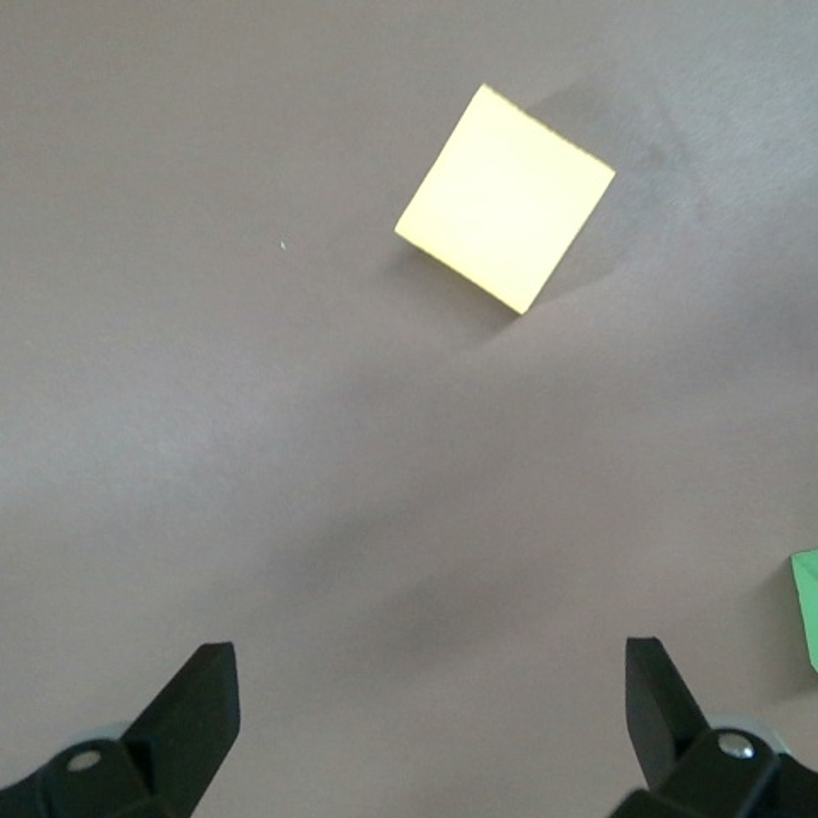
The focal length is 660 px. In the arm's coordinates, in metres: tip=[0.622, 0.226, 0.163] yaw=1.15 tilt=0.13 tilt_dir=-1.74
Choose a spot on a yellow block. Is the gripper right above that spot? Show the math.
Yellow block: pixel (506, 200)
Spot straight below the gripper: (494, 483)
Offset right in the picture ≈ 0.011 m
Offset up in the picture ≈ 0.125 m
Picture right, in the arm's axes = (cos(yaw), sin(yaw)) = (cos(1.15), sin(1.15)) = (0.408, 0.913)
Picture up, in the arm's axes = (-sin(yaw), cos(yaw)) = (-0.913, 0.408)
Move = offset right × picture right + offset up × picture up = 0.011 × (0.408, 0.913) + 0.125 × (-0.913, 0.408) = (-0.110, 0.061) m
New position = tip + move = (0.622, 0.226) + (-0.110, 0.061) = (0.512, 0.287) m
Length of the move = √((-0.110)² + 0.061²) = 0.126 m
Lined up (within 0.02 m)? 0.126 ≥ 0.02, so no
